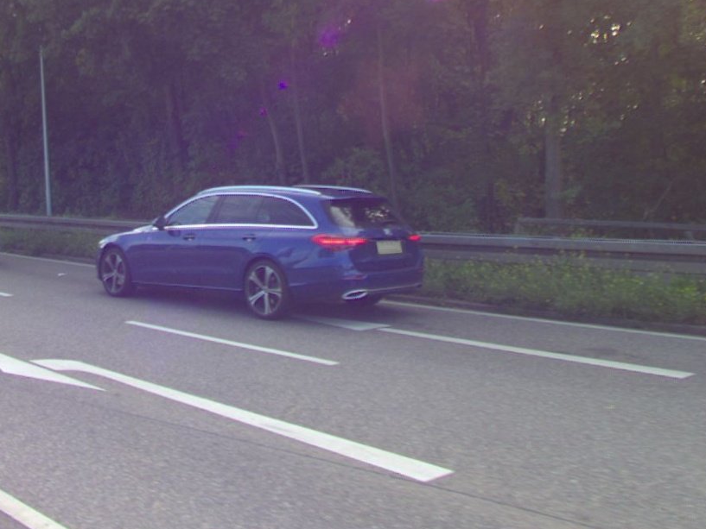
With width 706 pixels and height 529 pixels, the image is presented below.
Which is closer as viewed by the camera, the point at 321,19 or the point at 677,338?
the point at 677,338

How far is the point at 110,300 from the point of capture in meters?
11.3

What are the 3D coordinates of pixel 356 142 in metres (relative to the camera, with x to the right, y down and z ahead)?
(0.05, -2.72, 20.05)

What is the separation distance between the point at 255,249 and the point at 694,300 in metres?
4.33

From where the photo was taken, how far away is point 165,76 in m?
17.1

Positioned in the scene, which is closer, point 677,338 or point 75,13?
point 677,338

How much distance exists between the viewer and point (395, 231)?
9.03 m

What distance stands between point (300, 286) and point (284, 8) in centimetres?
710

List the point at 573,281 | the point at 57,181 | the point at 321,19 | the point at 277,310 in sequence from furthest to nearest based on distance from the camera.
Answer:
the point at 57,181 > the point at 321,19 > the point at 573,281 > the point at 277,310

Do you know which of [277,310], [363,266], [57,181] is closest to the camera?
[363,266]

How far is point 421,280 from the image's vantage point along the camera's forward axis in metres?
9.20

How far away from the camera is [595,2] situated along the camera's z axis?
1359cm

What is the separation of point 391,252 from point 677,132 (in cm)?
789

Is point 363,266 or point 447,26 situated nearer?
point 363,266

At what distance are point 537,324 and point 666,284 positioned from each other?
4.64 ft

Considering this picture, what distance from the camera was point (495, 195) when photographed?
2293 cm

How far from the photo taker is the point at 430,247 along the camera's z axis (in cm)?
941

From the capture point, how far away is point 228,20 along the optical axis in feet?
51.0

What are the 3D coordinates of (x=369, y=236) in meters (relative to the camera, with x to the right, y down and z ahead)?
(0.14, -0.28, 8.82)

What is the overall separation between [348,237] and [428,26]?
11.9 metres

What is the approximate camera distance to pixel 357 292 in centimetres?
882

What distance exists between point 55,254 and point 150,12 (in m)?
5.51

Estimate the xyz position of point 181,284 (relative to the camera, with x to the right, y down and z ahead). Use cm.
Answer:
(-207, 25, 1036)
